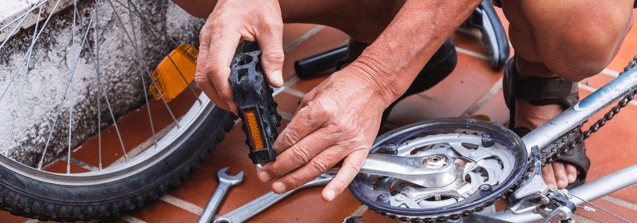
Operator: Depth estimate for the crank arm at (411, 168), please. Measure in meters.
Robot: 0.923 meters.
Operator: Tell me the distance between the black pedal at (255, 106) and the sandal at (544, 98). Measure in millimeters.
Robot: 453 millimeters.
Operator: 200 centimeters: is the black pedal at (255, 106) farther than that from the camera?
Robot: No.
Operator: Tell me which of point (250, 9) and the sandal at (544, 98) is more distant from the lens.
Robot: The sandal at (544, 98).
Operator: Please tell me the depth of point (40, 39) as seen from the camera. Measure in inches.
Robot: 44.2 inches.
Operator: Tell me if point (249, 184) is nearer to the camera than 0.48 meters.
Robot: No.
